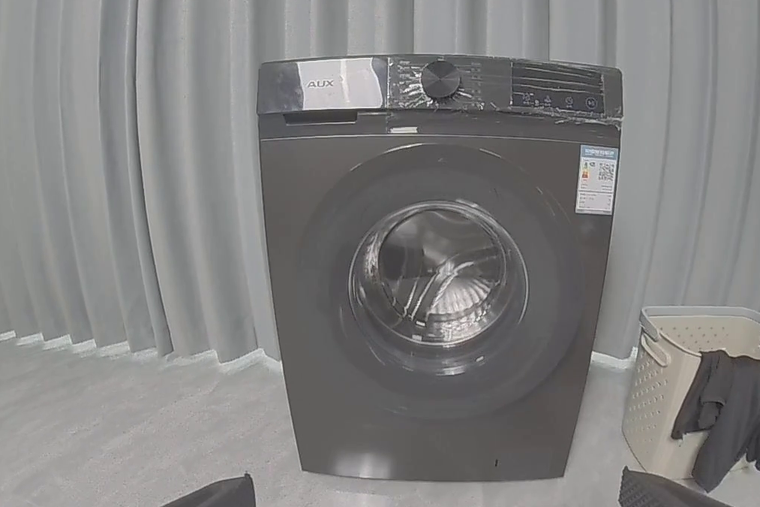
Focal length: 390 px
If the robot picked up the washing machine at (441, 194), which horizontal direction would it need to carry it to reach the laundry basket at (651, 390)?
Answer: right
To drag the washing machine at (441, 194) across to the laundry basket at (651, 390), does it go up or down in the image?
Answer: down
Is the washing machine at (441, 194) too broad to fit between fingers with a 80 centimeters opening? Yes or no?
Answer: no
